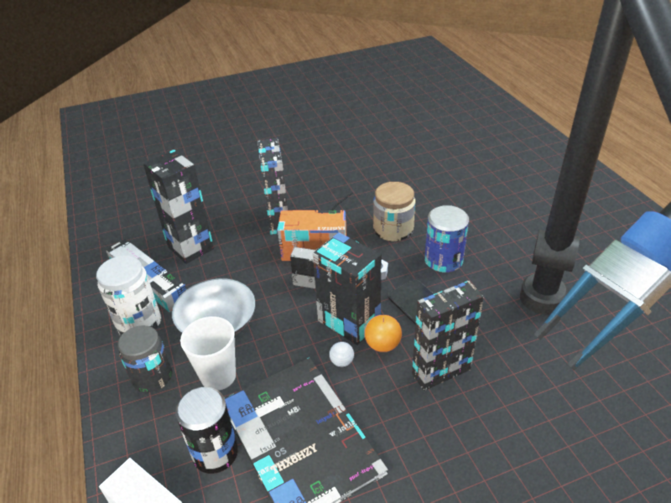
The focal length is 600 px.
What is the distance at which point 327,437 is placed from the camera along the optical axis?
87.3 centimetres

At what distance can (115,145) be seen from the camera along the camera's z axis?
60.72 inches

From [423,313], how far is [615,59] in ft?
1.347

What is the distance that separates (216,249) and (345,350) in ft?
1.313

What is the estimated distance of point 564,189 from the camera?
2.944 ft

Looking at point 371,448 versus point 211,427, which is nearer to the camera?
point 211,427

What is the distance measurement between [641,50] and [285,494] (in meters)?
0.710

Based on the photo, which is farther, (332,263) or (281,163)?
(281,163)

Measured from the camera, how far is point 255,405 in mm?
919

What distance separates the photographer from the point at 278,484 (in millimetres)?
821

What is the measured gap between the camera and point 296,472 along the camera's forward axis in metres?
0.834

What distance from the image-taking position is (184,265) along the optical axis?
3.889 ft

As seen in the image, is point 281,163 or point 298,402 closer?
point 298,402

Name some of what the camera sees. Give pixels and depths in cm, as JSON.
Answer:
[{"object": "cup", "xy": [208, 343], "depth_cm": 96.7}, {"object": "can", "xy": [446, 238], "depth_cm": 108.0}, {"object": "box", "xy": [308, 229], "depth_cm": 112.8}, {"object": "jar", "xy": [144, 359], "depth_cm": 90.8}]

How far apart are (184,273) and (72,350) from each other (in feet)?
3.766

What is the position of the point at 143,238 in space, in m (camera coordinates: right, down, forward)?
(-0.404, -0.027, 1.254)

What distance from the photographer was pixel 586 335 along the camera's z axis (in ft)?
3.322

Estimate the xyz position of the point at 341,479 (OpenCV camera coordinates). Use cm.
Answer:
(0.9, 31.4, 82.4)
